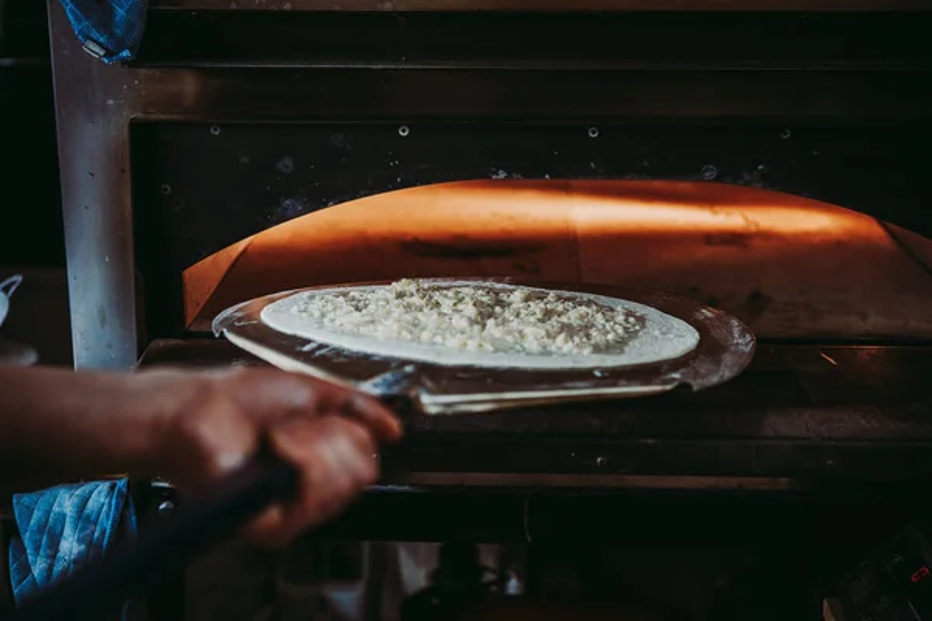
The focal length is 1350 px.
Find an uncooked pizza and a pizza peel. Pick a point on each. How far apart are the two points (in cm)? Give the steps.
Uncooked pizza: pixel (483, 326), depth ≈ 98.5 cm
Pizza peel: pixel (497, 385), depth ≈ 88.2 cm
Difference across the image ≈ 3.8 cm
Depth difference = 98.5 - 88.2 = 10.3 cm
Total distance = √(difference across the image² + depth difference²) = √(3.8² + 10.3²) = 11.0 cm
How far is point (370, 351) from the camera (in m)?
0.94
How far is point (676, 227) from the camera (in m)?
1.27
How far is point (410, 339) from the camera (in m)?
0.96
